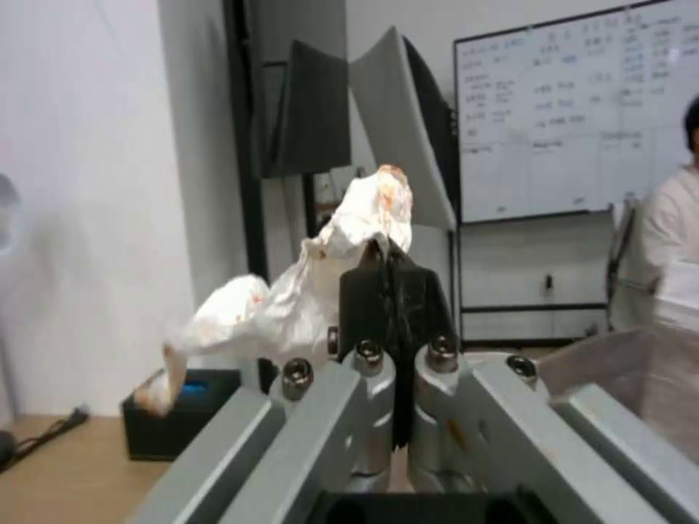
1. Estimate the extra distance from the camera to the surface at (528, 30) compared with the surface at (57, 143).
About 1.61 m.
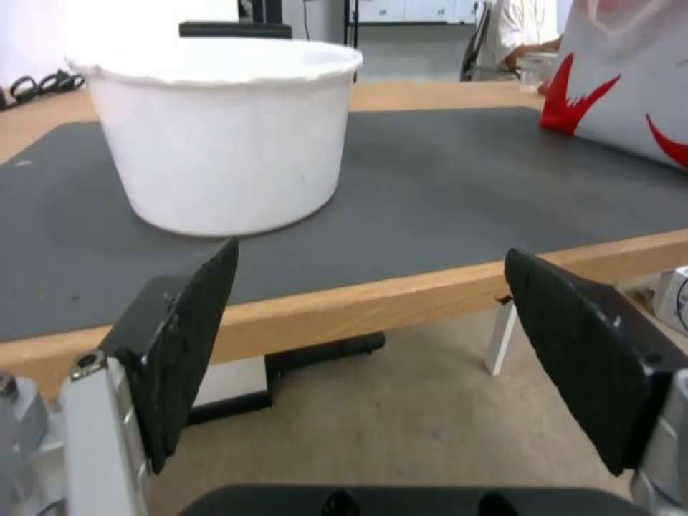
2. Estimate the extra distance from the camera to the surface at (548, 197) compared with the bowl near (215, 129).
About 0.14 m.
